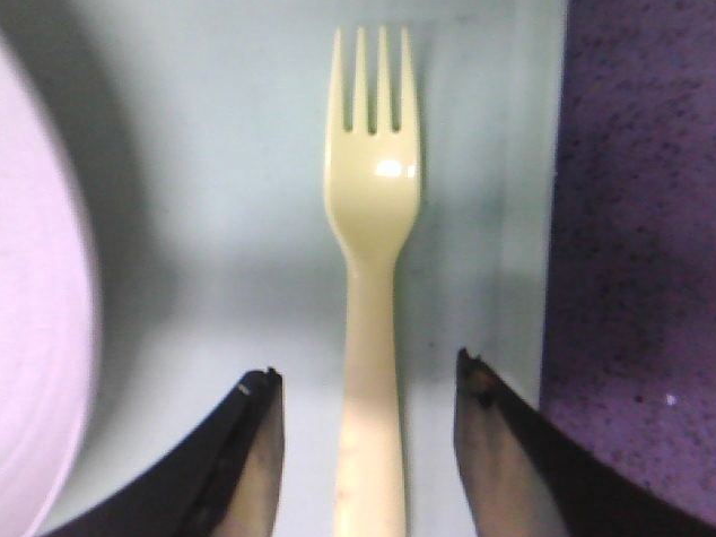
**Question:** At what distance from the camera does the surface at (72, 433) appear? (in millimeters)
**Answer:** Roughly 141 millimeters from the viewpoint.

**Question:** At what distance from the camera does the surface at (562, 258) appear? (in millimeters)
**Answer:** Roughly 155 millimeters from the viewpoint.

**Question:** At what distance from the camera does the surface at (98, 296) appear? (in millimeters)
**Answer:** Roughly 161 millimeters from the viewpoint.

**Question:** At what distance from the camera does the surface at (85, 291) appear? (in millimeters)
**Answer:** Roughly 132 millimeters from the viewpoint.

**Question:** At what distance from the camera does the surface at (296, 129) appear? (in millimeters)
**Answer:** Roughly 148 millimeters from the viewpoint.

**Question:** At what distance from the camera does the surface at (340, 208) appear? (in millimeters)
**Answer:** Roughly 148 millimeters from the viewpoint.

